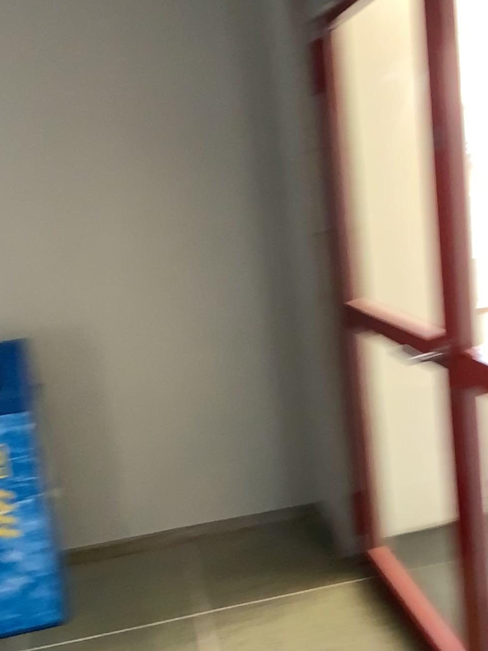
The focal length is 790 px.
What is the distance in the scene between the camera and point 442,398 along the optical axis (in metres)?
3.39

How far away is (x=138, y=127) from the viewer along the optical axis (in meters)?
3.34

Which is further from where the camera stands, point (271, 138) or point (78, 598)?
point (271, 138)

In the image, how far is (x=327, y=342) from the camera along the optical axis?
3288 millimetres

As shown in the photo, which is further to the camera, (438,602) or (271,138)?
(271,138)

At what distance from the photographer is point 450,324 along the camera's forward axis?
6.68ft

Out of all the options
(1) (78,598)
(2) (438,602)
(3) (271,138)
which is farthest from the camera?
(3) (271,138)

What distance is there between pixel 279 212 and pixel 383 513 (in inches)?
53.6

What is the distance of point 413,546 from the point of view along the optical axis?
327 cm

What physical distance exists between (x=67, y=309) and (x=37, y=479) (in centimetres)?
79

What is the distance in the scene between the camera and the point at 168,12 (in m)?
3.28

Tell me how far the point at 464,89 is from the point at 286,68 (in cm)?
132

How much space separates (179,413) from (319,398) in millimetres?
644

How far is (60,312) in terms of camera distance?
3409mm

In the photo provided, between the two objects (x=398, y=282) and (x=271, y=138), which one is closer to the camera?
(x=398, y=282)

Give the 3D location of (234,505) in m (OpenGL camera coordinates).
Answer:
(-0.04, -0.84, -3.67)

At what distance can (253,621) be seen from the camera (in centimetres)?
286

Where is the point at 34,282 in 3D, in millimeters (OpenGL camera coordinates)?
(-878, 177, -3373)

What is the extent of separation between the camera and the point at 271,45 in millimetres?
3372

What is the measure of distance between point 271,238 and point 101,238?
735mm

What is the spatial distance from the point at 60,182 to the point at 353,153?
1210 millimetres

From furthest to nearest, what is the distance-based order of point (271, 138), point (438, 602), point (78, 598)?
point (271, 138) > point (78, 598) > point (438, 602)

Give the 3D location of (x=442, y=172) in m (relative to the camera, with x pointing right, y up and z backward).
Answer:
(0.49, 0.38, -1.93)
